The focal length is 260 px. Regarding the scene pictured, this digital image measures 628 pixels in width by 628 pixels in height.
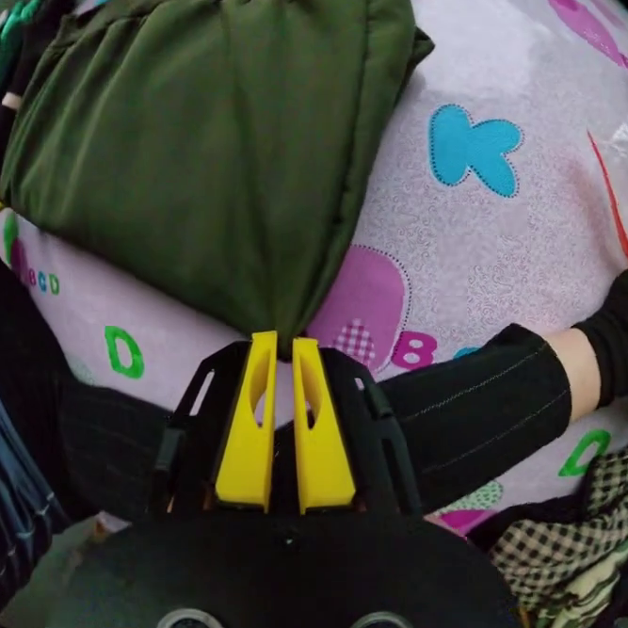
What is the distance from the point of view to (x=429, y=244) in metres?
0.176

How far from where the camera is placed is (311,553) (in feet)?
0.125

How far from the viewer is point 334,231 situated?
17.5cm

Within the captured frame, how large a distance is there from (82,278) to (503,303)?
45.1 cm

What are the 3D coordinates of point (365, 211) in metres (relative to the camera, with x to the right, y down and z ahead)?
(0.037, -0.072, 0.179)

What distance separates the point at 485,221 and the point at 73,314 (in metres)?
0.484

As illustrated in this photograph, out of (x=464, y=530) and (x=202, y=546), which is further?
(x=464, y=530)

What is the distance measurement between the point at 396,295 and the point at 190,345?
0.198 m

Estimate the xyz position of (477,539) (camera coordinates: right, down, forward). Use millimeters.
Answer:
(223, 282, 225)

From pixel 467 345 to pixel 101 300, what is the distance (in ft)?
1.280

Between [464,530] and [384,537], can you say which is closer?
[384,537]

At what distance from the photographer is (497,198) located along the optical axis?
0.156 m

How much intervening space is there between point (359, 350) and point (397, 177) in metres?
0.132

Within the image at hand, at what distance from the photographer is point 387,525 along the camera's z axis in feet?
0.145

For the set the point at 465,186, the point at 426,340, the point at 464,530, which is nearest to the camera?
the point at 465,186

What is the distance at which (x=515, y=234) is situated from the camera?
0.159 metres

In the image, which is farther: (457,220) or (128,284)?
(128,284)

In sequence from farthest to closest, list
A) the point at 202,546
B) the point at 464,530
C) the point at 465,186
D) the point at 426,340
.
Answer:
the point at 464,530 > the point at 426,340 > the point at 465,186 > the point at 202,546

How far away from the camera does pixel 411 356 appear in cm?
20.1

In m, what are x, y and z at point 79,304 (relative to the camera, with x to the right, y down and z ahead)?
(-0.319, -0.020, 0.273)

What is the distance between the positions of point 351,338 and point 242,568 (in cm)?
18.0

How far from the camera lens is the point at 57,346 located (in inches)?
12.11

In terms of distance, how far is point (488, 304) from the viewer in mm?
177
